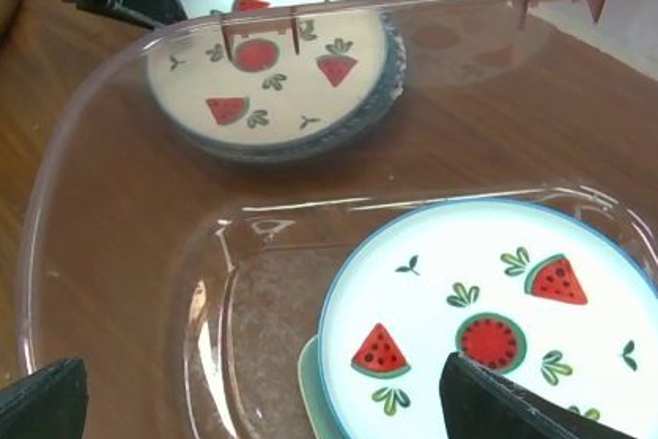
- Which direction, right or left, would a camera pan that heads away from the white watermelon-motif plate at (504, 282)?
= left
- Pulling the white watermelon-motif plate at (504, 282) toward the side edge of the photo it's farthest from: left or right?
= left
